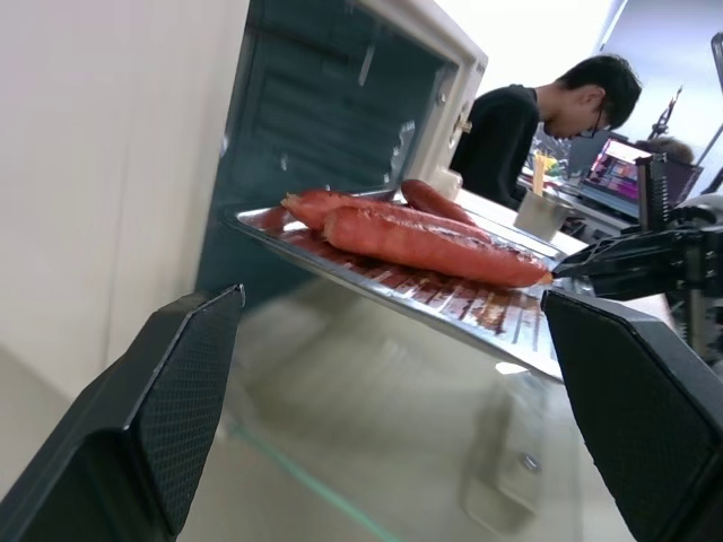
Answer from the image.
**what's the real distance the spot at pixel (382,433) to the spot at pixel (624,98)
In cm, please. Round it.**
It comes to 118 cm.

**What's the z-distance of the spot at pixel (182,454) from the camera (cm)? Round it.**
Depth: 7 cm.

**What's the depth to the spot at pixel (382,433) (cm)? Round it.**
Around 22 cm.

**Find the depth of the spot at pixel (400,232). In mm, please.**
Its depth is about 202 mm.

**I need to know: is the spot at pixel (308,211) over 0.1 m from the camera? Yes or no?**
yes

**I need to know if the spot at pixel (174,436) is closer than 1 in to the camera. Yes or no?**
no

